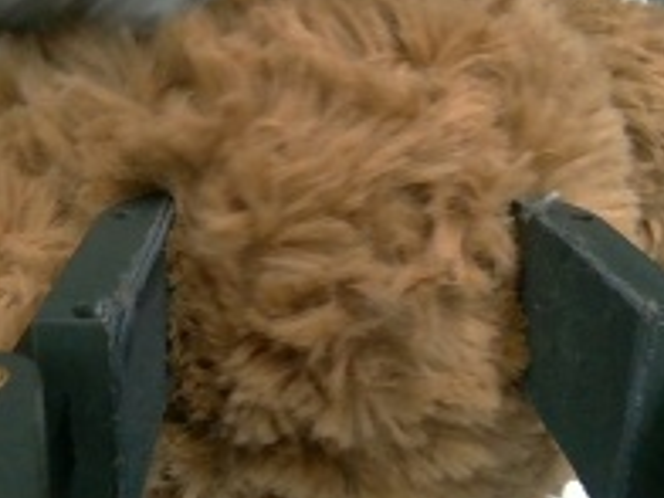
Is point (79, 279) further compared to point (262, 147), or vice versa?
point (262, 147)

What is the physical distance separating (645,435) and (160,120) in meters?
0.064

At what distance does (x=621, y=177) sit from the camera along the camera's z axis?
10.6 cm

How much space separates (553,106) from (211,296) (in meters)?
0.053

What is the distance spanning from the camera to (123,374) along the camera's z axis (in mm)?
71

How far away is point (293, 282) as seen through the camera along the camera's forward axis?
0.089 meters

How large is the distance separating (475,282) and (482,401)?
0.015 m

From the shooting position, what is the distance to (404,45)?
97 mm

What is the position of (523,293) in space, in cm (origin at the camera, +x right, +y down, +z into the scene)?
(2.4, 0.5, 9.6)

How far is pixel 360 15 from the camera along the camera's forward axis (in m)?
0.111

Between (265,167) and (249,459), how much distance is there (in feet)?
0.128

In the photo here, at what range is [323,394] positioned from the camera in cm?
9.1

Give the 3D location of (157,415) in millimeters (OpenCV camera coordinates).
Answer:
(-21, 19, 87)

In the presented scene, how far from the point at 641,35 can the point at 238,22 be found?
3.47 inches

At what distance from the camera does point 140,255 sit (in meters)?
0.079

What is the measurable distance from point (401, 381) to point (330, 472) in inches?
0.59

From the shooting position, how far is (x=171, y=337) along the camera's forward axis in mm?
91

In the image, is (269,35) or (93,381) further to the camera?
(269,35)

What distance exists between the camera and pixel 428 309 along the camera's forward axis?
9.2 centimetres

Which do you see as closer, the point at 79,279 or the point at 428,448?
the point at 79,279

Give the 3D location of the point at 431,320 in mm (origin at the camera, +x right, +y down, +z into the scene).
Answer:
(12, 9, 92)
